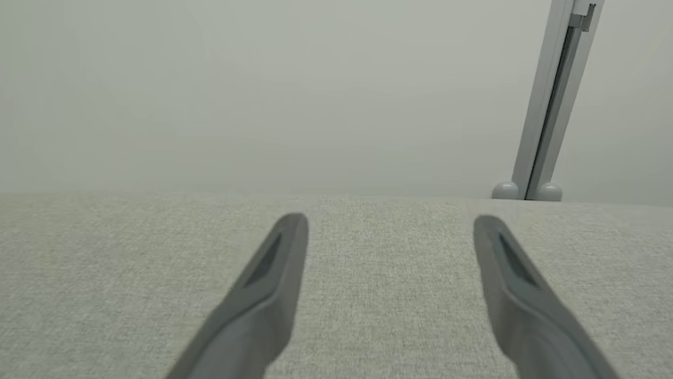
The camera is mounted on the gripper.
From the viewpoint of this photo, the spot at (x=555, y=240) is 29.9 cm away.
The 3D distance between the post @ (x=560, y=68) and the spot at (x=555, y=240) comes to 38.4 cm.
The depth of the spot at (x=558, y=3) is 52.7 cm.
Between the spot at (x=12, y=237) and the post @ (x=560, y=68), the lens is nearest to the spot at (x=12, y=237).
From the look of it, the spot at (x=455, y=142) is 63.0 cm from the camera.
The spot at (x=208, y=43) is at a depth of 60.0 cm.
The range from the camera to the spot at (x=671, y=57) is 54.0 cm.
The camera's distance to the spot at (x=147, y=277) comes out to 27.2 cm.
